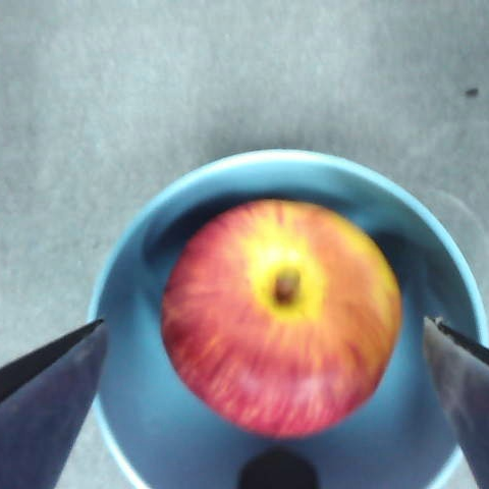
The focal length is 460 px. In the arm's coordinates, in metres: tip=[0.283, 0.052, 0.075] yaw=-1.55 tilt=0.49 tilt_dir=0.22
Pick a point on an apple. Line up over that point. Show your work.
Apple: pixel (282, 316)
Spot straight below the gripper: (271, 331)
Error right in the picture: about 0.003 m
Error up in the picture: about 0.005 m
Picture right, in the arm's axes = (cos(yaw), sin(yaw)) = (cos(-1.55), sin(-1.55)) = (0.021, -1.000)
Picture up, in the arm's axes = (-sin(yaw), cos(yaw)) = (1.000, 0.021)
Move = error right * picture right + error up * picture up = 0.003 * (0.021, -1.000) + 0.005 * (1.000, 0.021) = (0.005, -0.003) m
New position = tip + move = (0.283, 0.052) + (0.005, -0.003) = (0.288, 0.049) m
Length of the move = sqrt(0.005^2 + (-0.003)^2) = 0.006 m
Lined up already (within 0.02 m)? 0.006 < 0.02, so yes
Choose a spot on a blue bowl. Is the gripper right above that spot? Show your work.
Blue bowl: pixel (141, 275)
Spot straight below the gripper: (271, 331)
Error right in the picture: about -0.048 m
Error up in the picture: about 0.017 m
Picture right, in the arm's axes = (cos(yaw), sin(yaw)) = (cos(-1.55), sin(-1.55)) = (0.021, -1.000)
Picture up, in the arm's axes = (-sin(yaw), cos(yaw)) = (1.000, 0.021)
Move = error right * picture right + error up * picture up = -0.048 * (0.021, -1.000) + 0.017 * (1.000, 0.021) = (0.016, 0.048) m
New position = tip + move = (0.283, 0.052) + (0.016, 0.048) = (0.299, 0.100) m
Length of the move = sqrt(0.016^2 + 0.048^2) = 0.051 m
Lined up (within 0.02 m)? 0.051 >= 0.02, so no
